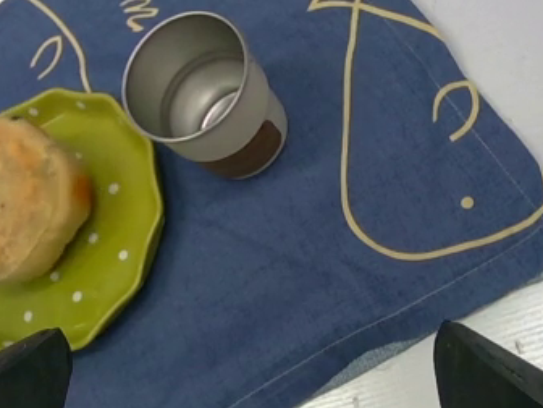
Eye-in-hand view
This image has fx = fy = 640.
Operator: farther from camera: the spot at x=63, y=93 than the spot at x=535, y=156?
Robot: Yes.
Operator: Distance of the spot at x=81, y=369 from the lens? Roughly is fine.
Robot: 16 inches.
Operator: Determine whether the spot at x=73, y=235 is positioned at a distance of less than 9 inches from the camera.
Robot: No.
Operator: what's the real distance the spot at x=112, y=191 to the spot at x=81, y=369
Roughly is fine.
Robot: 5 inches.
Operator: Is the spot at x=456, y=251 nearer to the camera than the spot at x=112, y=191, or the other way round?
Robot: The spot at x=456, y=251.
